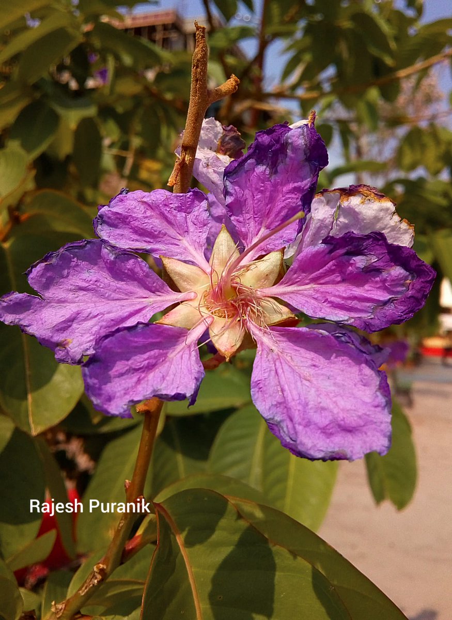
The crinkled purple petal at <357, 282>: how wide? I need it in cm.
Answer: Best guess: 1.7 centimeters.
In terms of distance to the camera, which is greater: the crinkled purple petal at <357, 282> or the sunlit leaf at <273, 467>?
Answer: The sunlit leaf.
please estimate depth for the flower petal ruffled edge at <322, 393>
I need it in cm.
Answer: Approximately 14.7 centimeters.
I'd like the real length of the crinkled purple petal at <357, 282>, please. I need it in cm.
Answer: Around 3.1 centimeters long.
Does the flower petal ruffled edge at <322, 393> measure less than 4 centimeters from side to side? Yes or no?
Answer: Yes
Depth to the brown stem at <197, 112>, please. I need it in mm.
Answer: 148 millimeters, roughly.
